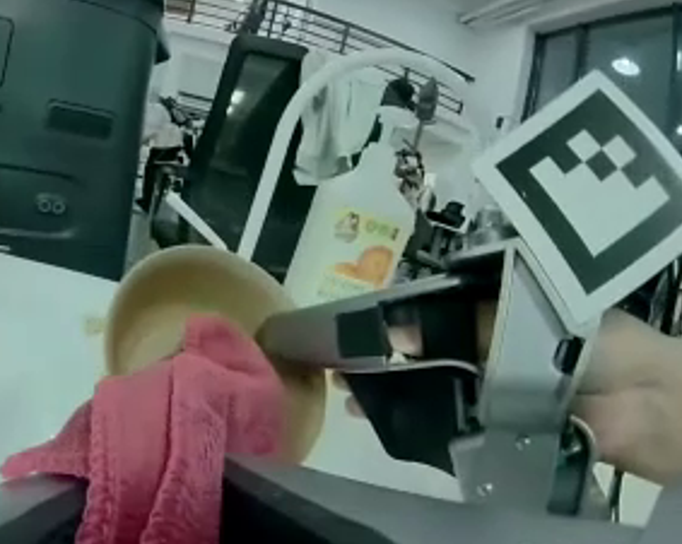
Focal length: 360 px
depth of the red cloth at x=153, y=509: 69 mm
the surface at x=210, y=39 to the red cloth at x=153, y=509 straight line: 5379 mm
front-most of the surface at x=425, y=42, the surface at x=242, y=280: the surface at x=242, y=280
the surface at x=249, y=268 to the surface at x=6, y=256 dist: 398 mm
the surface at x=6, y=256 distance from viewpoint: 336 mm
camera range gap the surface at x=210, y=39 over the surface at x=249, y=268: 3968 mm
